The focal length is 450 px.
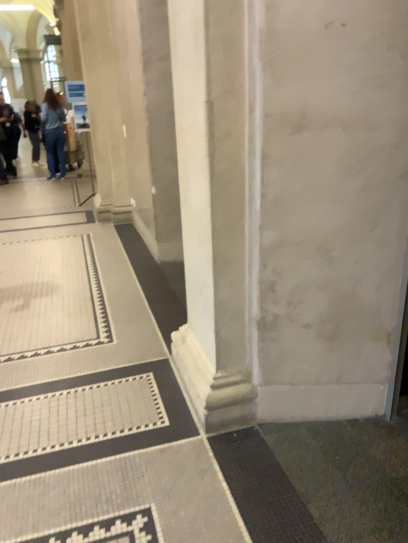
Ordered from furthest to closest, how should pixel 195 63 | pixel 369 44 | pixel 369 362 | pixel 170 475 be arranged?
pixel 369 362 > pixel 170 475 > pixel 195 63 > pixel 369 44

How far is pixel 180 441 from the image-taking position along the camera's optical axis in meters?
2.12

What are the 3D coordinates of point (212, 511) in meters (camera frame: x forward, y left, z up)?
(1.75, -0.03, -0.93)

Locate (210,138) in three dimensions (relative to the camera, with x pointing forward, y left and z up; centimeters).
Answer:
(181, -2, 53)

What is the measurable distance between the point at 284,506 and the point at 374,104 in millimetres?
1583

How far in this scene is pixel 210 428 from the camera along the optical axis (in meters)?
2.15

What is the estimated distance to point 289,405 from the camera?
7.23ft

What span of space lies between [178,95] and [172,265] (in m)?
2.50

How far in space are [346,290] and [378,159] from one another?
570 millimetres

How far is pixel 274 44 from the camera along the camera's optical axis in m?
1.64

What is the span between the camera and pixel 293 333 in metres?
2.07

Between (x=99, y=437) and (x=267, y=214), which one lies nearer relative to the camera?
(x=267, y=214)

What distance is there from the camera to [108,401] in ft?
7.99

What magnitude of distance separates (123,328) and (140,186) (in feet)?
6.58

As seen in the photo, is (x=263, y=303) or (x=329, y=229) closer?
(x=329, y=229)

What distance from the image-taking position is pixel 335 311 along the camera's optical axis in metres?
2.03

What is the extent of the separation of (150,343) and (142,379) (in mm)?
429

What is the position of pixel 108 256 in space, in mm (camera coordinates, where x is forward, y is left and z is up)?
(4766, 1014, 139)

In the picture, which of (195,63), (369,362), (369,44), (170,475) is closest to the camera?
(369,44)

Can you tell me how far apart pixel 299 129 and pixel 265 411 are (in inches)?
51.9

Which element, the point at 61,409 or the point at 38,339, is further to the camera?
the point at 38,339

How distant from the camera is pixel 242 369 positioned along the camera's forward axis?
2.19 meters

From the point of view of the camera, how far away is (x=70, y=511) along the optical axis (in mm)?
1776
